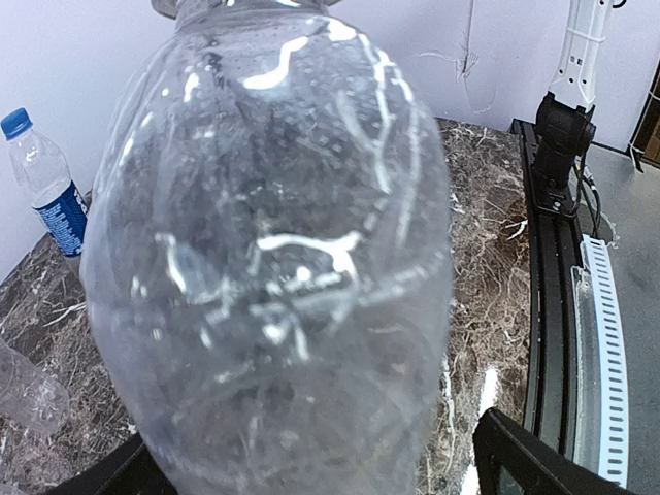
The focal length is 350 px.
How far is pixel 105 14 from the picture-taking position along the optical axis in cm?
47.1

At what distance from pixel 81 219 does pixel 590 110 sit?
64.4cm

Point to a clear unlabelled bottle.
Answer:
(268, 257)

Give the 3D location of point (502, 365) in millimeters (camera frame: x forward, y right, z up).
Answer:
(295, 173, -112)

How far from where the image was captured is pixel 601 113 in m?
0.536

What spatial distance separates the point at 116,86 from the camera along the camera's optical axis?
55.9 centimetres

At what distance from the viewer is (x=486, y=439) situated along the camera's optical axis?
8.4 cm

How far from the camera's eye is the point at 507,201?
1.496 feet

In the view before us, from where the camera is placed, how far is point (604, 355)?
282mm

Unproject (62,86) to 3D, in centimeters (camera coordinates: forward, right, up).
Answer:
(45.0, -44.6, 28.0)

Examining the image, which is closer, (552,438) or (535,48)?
(552,438)

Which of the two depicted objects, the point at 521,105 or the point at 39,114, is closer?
the point at 39,114

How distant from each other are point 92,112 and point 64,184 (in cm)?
33.9

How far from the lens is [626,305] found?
1.040 feet

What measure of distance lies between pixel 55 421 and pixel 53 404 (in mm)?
22

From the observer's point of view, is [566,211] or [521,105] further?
[521,105]

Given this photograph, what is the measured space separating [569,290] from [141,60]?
2.741ft

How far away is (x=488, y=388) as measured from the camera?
282 mm
